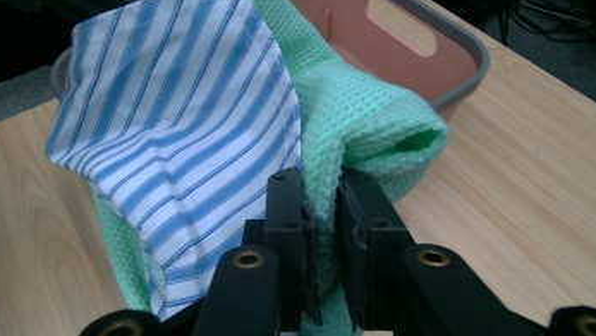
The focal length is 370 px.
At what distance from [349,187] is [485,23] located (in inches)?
67.73

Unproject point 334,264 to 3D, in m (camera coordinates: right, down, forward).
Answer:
(0.009, 0.024, 0.092)

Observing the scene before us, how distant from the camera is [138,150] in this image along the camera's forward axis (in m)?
0.12

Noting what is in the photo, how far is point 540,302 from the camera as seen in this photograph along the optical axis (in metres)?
0.26

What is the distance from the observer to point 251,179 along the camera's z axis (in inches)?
4.20

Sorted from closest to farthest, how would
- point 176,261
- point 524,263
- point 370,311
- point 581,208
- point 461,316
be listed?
point 461,316
point 370,311
point 176,261
point 524,263
point 581,208

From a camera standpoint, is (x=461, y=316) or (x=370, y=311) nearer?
(x=461, y=316)

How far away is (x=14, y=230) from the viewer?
28.0 centimetres

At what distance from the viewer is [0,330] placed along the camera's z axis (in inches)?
9.43

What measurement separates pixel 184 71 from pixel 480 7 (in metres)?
1.61

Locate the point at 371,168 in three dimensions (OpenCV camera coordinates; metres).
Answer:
(0.019, 0.000, 0.097)

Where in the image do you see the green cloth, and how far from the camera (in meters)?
(371, 114), 0.091 meters

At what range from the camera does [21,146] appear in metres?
0.33

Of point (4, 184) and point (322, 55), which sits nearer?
point (322, 55)

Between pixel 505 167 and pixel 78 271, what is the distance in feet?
1.14

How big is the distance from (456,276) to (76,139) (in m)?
0.11

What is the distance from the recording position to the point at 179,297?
94 millimetres

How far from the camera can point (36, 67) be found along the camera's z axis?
1.34 metres
